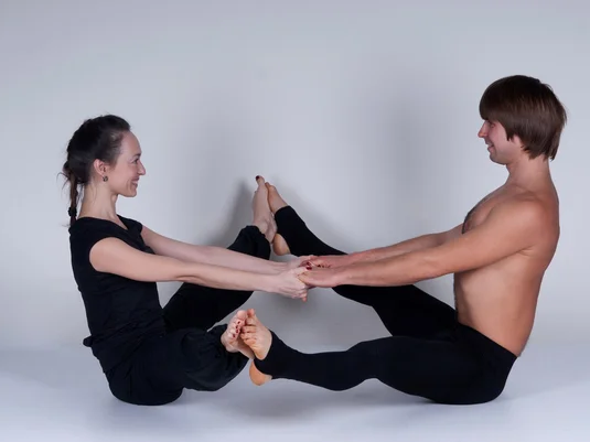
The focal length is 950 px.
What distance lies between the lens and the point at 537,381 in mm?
3944

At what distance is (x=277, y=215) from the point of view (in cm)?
448

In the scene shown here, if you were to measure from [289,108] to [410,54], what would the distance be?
2.19ft

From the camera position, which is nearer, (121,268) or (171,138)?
(121,268)

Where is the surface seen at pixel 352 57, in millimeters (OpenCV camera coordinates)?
(289, -823, 4788)

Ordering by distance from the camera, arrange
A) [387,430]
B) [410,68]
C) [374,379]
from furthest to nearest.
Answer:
[410,68] → [374,379] → [387,430]

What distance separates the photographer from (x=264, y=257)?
4382mm

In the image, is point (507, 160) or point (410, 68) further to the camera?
point (410, 68)

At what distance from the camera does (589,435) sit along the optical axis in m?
3.18

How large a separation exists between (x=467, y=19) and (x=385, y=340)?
2.10 meters

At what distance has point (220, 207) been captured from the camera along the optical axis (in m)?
4.86

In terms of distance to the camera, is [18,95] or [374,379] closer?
[374,379]

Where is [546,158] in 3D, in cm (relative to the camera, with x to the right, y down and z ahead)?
(92, -23, 347)

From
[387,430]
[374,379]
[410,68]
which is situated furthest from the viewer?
[410,68]

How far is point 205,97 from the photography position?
4820 millimetres

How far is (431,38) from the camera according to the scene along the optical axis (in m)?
4.79

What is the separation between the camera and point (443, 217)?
4851 mm

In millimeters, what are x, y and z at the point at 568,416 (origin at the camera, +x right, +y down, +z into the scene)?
(985, 703, 3429)

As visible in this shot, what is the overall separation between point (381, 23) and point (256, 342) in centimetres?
224

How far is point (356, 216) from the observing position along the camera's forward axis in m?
4.87

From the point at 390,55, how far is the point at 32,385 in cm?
234

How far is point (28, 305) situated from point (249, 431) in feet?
6.73

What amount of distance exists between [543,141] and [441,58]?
1477 millimetres
